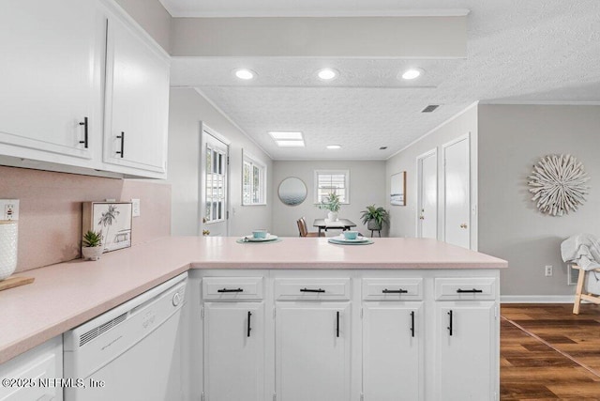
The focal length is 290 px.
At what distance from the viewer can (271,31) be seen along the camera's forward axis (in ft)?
6.20

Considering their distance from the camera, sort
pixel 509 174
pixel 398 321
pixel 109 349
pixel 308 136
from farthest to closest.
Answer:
pixel 308 136
pixel 509 174
pixel 398 321
pixel 109 349

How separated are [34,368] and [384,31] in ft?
7.32

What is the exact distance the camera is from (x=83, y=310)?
816 mm

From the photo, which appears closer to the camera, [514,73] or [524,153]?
[514,73]

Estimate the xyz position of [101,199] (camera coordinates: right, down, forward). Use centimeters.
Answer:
(-111, -1, 163)

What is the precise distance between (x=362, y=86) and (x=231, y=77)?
101 cm

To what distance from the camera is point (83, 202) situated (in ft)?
4.92

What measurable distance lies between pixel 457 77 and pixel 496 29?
81cm

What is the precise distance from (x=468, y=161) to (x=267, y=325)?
3.46 m

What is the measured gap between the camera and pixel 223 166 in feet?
12.3

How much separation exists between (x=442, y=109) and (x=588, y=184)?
75.4 inches

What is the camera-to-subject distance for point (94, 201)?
157cm

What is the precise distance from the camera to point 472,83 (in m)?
2.98

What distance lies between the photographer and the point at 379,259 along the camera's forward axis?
150cm

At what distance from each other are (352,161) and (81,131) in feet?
23.7

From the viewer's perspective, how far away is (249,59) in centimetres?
191

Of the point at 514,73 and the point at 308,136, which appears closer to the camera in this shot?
the point at 514,73

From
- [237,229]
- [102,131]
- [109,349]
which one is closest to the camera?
[109,349]

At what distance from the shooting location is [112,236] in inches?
65.7

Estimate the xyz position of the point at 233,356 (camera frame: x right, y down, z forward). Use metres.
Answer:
(-0.33, 0.79, 1.46)

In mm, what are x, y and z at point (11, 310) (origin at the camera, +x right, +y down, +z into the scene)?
(-805, 306, 809)

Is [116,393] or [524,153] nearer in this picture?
[116,393]
